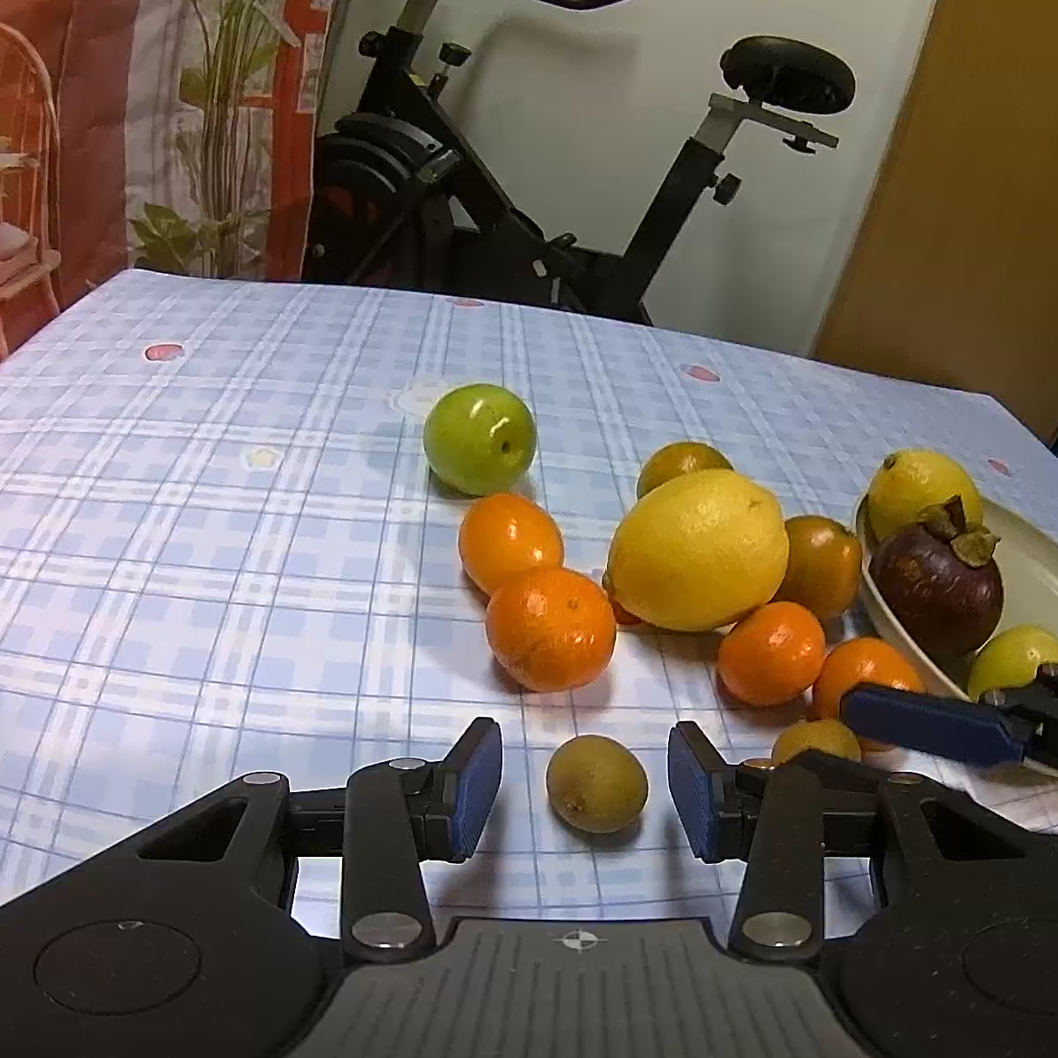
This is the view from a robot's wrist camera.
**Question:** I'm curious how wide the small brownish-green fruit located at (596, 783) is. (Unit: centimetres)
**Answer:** Close to 3 cm.

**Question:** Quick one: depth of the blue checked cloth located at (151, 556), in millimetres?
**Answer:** It's roughly 215 mm from the lens.

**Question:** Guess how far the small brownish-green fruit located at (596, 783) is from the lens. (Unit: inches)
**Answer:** That's 7 in.

